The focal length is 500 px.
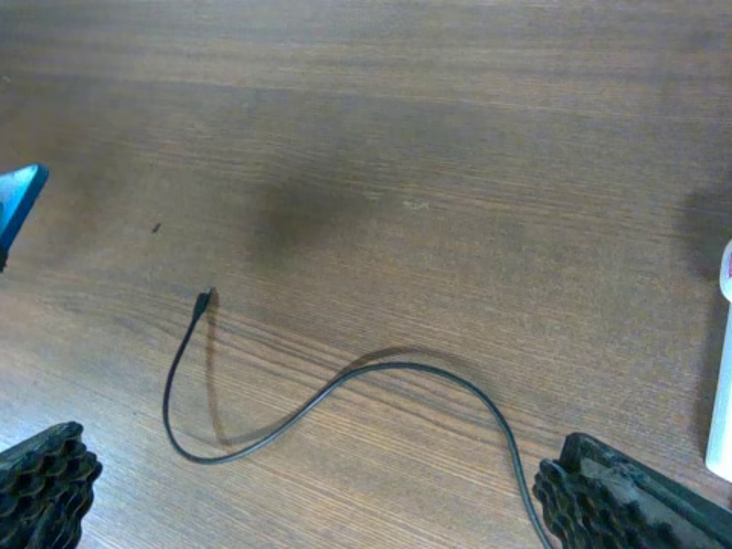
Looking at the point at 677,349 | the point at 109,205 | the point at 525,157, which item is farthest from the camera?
the point at 109,205

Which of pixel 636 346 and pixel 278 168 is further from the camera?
pixel 278 168

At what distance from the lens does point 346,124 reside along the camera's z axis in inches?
18.46

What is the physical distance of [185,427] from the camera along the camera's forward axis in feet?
1.303

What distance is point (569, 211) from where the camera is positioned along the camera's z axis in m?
0.394

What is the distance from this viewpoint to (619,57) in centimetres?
43.2

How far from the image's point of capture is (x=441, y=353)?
376 mm

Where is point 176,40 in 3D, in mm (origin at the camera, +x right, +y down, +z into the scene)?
(-225, -278, 567)

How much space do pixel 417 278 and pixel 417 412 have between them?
10.4 cm

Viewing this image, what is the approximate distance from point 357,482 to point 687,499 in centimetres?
31.4

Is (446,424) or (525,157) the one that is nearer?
(446,424)

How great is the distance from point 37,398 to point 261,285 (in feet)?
0.789

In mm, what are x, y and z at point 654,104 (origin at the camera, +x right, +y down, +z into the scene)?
(228, -135, 410)

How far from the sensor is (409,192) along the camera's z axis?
0.429 meters

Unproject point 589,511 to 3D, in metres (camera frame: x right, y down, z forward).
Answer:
(0.038, 0.041, 0.087)

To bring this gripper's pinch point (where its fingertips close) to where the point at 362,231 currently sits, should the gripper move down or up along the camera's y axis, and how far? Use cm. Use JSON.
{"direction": "up", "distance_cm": 7.2}

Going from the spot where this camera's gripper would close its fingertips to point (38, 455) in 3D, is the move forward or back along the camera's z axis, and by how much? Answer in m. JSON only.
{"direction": "back", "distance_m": 0.019}

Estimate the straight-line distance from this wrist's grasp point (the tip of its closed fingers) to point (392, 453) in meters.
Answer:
0.281

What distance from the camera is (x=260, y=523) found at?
0.359 meters

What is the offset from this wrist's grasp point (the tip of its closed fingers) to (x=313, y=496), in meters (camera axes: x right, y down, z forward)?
(-0.031, 0.127, 0.264)

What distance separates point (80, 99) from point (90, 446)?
0.410 m

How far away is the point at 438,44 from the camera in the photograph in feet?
1.568

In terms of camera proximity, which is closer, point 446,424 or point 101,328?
point 446,424

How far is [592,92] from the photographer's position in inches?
16.76

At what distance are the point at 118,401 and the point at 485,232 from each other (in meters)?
0.345

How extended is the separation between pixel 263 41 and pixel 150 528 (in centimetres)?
48.5

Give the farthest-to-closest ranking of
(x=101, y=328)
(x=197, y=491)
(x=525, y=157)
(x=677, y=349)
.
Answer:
(x=101, y=328)
(x=525, y=157)
(x=197, y=491)
(x=677, y=349)
